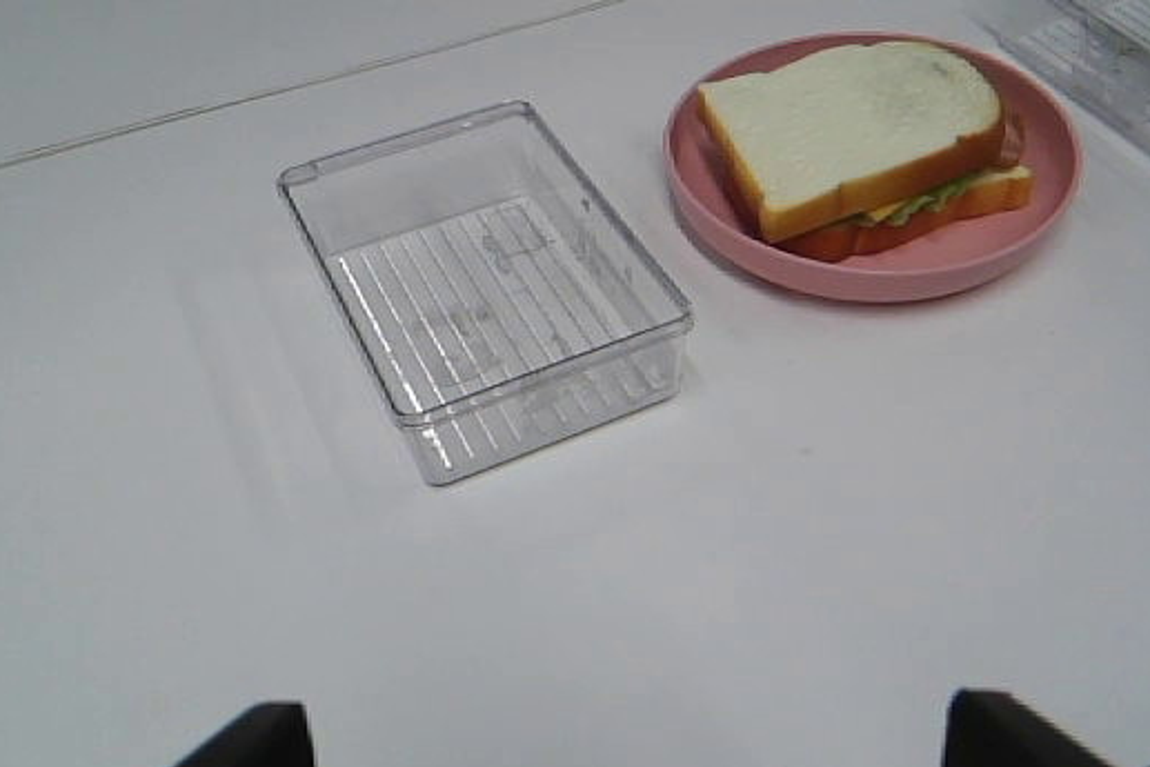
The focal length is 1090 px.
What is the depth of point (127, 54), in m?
0.704
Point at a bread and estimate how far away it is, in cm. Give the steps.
Pixel: (853, 127)
Endpoints: (728, 167), (984, 78)
Apparent span = √((984 − 728)² + (167 − 78)²) = 271 px
Actual span ≈ 13.8 cm
Depth = focal length × actual span ÷ apparent span = 1090 × 13.8 ÷ 271 = 55.5 cm
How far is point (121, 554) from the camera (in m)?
0.450
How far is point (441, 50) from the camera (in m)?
0.698
